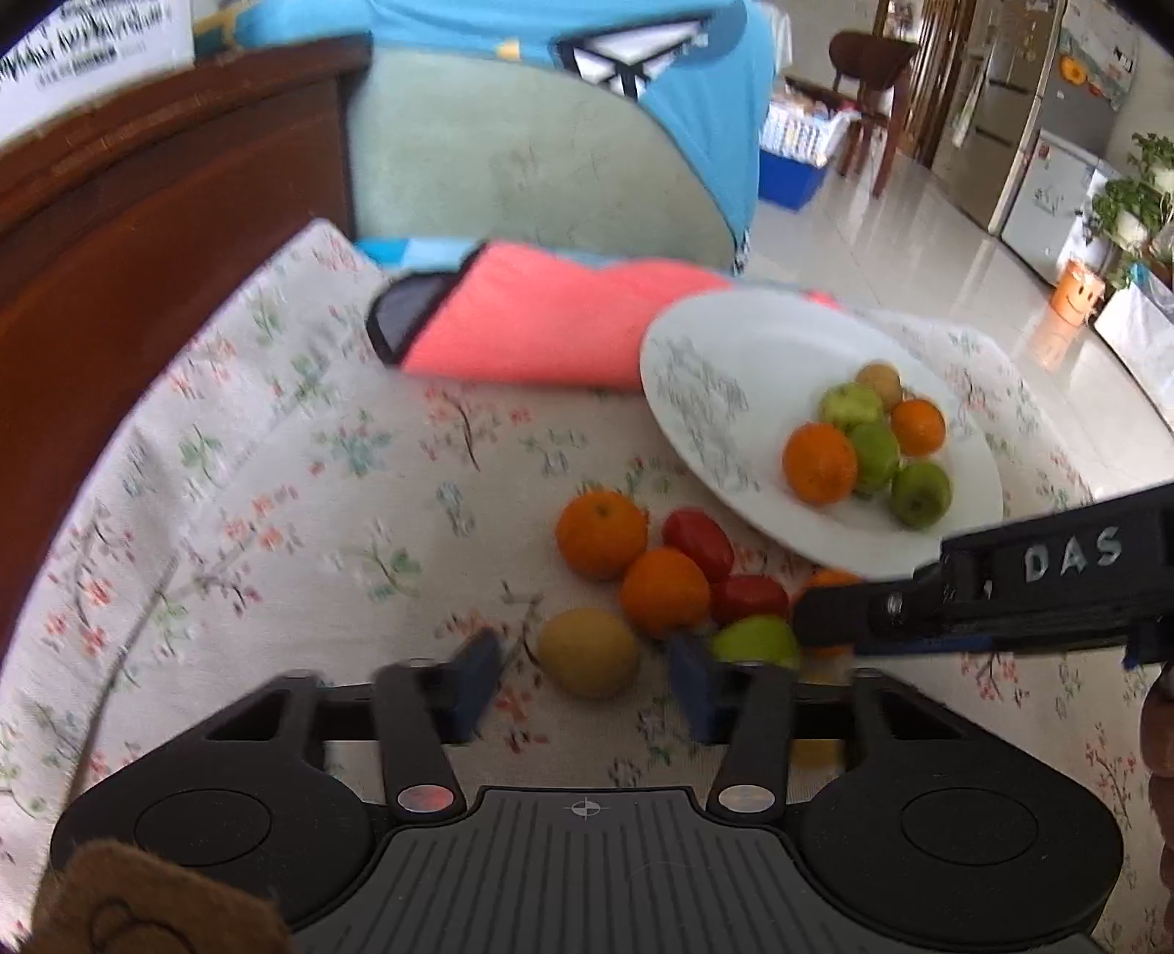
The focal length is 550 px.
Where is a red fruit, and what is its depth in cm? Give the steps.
Position in the image: (690, 531)
Edge pixels: (669, 515), (731, 568)
Size in the image = √((731 - 669)² + (568 - 515)²) = 82 px
Real size ≈ 3.0 cm
Depth = focal length × real size / size in the image = 550 × 3.0 / 82 = 20.1 cm
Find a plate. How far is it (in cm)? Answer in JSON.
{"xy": [735, 369], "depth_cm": 27.0}
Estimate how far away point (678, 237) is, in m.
0.381
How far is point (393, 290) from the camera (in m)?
0.304
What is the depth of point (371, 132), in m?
0.329
